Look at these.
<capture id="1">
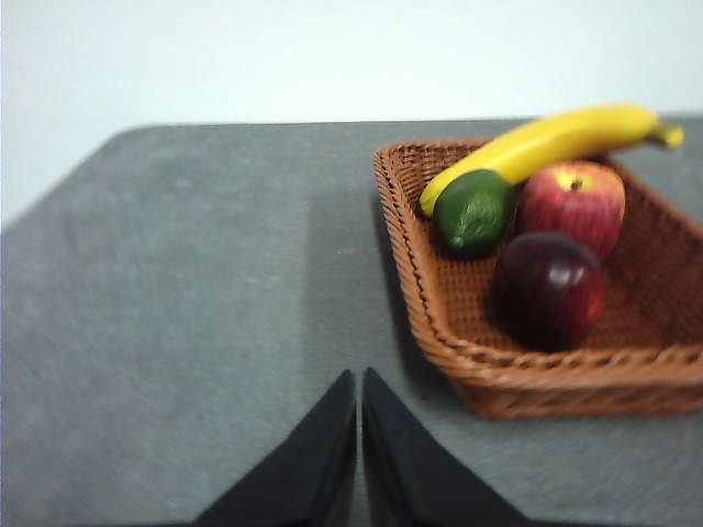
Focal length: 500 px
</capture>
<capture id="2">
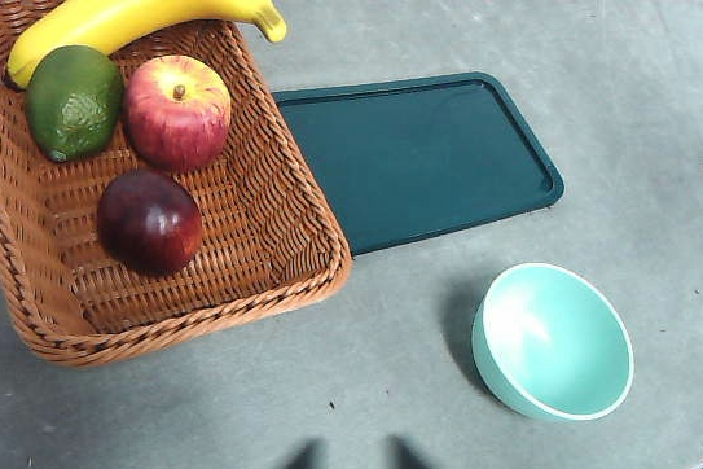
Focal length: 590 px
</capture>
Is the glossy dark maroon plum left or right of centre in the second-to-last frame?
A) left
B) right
B
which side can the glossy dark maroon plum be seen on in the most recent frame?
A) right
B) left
B
